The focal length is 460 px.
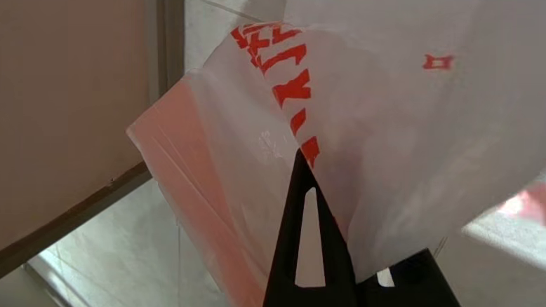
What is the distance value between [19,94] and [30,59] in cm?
2.7

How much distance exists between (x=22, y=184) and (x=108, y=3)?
16.4 centimetres

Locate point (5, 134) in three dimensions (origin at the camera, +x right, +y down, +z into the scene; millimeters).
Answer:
(-198, -14, 348)

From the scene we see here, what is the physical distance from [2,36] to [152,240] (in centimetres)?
42.2

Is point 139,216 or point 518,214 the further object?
point 139,216

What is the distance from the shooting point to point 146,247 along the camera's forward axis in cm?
70.2

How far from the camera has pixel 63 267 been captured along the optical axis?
3.018ft

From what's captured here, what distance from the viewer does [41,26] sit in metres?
0.338

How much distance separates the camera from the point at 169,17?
0.443 m

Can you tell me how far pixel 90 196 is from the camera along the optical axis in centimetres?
45.8

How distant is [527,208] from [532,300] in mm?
95

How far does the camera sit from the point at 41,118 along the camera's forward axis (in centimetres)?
37.1

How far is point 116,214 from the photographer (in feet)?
2.342

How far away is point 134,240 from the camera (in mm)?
714

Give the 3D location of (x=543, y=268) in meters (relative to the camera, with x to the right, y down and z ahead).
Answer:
(0.226, 0.096, 0.366)

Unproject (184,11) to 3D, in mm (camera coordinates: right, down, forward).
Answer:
(-86, -138, 452)

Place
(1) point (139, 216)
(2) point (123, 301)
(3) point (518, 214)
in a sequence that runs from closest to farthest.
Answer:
(3) point (518, 214) < (1) point (139, 216) < (2) point (123, 301)

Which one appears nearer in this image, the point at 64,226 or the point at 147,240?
the point at 64,226

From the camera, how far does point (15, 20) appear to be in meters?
0.319

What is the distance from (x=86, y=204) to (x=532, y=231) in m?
0.402

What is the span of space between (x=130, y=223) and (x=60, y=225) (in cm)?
27.7

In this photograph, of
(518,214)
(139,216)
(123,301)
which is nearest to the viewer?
(518,214)

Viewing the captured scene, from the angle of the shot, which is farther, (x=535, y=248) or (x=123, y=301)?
(x=123, y=301)
